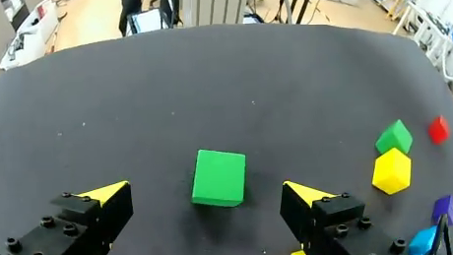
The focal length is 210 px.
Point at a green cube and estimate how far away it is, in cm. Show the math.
Pixel: (220, 172)
Edges: (195, 176), (244, 181)
Size in pixels = √((244 − 195)² + (181 − 176)²) = 49 px
Real size ≈ 2.9 cm
Distance = focal length × real size / size in pixels = 210 × 2.9 / 49 = 12.4 cm
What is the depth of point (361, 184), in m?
0.148
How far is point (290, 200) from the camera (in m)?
0.092
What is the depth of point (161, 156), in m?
0.153
